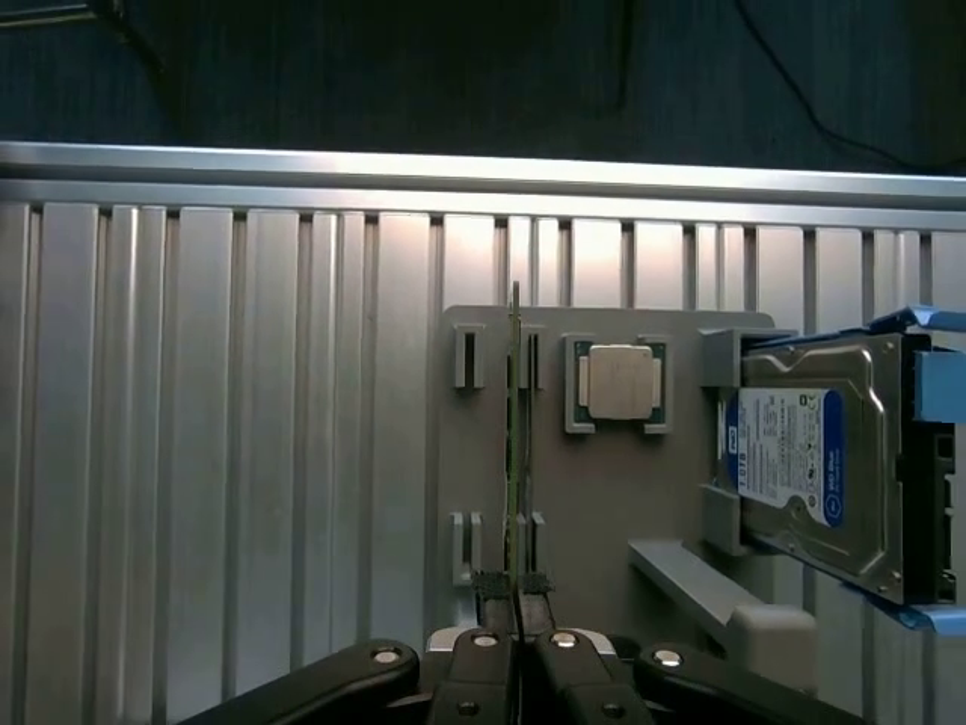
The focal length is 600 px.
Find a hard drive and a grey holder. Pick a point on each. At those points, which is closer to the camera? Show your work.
Hard drive: at (808, 461), depth: about 26.9 cm
Grey holder: at (604, 514), depth: about 35.9 cm
Depths: 26.9 < 35.9
Answer: hard drive
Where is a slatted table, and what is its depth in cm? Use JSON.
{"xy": [227, 455], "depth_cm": 35.3}
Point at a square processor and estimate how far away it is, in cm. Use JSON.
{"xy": [619, 381], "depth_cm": 34.8}
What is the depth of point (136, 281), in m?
0.35
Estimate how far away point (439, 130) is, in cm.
123.6
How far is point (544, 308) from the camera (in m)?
0.36
